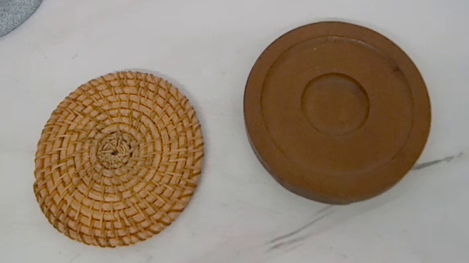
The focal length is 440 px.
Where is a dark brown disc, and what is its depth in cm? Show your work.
Pixel: (335, 113)
Opposite edges: (270, 46), (401, 177)
Apparent size = sqrt((401 - 270)**2 + (177 - 46)**2) = 185 px
Real size ~ 10.8 cm
Distance from the camera = focal length * real size / apparent size = 440 * 10.8 / 185 = 25.7 cm
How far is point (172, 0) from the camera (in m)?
0.322
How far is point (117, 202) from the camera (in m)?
0.260
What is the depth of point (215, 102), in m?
0.286
